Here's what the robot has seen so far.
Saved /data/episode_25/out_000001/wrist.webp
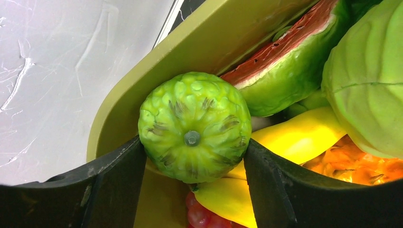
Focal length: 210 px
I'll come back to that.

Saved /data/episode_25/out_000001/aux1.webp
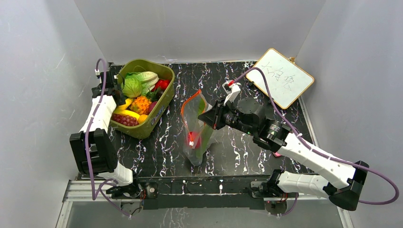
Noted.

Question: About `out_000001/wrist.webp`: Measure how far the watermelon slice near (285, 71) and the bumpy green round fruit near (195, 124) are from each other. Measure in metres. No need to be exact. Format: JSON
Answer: {"estimate_m": 0.07}

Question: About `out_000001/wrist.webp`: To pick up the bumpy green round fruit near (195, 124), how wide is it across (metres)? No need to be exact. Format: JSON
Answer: {"estimate_m": 0.07}

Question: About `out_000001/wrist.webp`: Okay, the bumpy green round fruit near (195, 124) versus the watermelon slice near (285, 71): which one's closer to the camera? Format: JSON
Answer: {"estimate": "bumpy green round fruit"}

